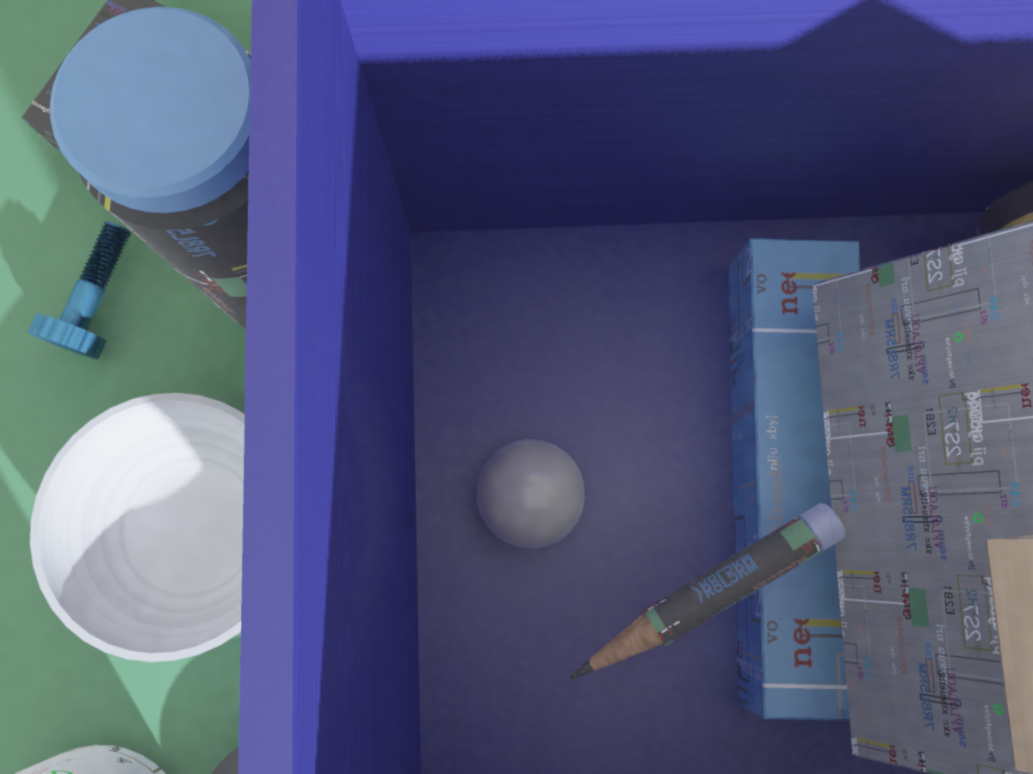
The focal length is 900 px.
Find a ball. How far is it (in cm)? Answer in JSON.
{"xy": [530, 494], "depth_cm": 33.7}
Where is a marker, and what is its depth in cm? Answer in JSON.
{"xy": [723, 586], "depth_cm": 29.9}
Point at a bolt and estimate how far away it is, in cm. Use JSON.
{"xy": [85, 297], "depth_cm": 37.7}
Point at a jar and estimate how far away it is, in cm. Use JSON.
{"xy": [165, 139], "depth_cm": 24.7}
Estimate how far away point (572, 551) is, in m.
0.38
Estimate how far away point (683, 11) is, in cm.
24.6
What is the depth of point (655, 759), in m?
0.36
